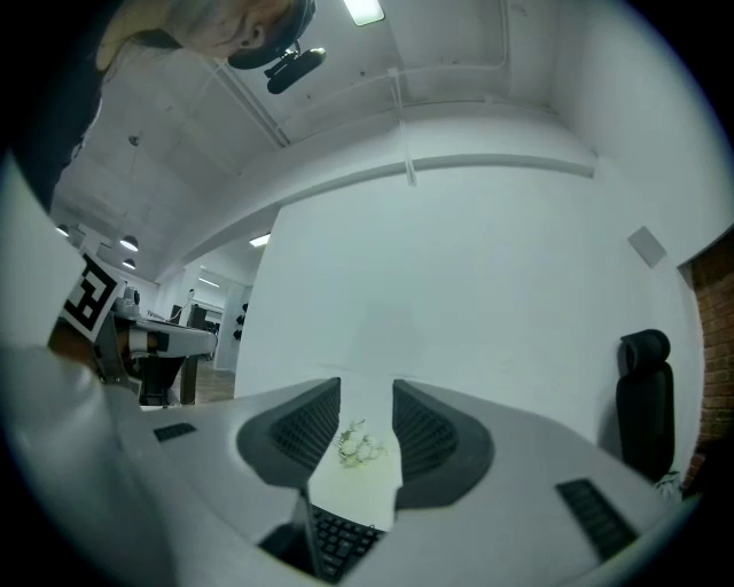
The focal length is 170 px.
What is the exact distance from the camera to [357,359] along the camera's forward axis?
655 millimetres

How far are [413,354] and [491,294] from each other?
366mm

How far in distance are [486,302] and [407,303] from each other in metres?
0.30

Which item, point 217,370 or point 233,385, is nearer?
point 233,385

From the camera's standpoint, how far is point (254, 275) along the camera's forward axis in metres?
4.05

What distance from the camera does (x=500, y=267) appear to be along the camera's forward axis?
573 millimetres

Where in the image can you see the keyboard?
(338,539)

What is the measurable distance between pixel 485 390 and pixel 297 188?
5.342ft

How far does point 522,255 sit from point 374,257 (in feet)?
2.08

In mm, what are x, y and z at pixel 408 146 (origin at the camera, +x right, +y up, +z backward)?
(263, 983, -923)

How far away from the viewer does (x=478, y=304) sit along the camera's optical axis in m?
0.56

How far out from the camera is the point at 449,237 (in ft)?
2.25

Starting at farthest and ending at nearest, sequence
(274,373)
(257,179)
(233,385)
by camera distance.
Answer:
(233,385)
(257,179)
(274,373)

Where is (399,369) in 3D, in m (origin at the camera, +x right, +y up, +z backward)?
(0.110, -0.273, -0.589)

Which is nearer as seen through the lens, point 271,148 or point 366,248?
point 366,248

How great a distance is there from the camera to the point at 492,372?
0.48 metres

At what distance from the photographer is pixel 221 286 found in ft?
12.30

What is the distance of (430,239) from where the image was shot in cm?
71.4
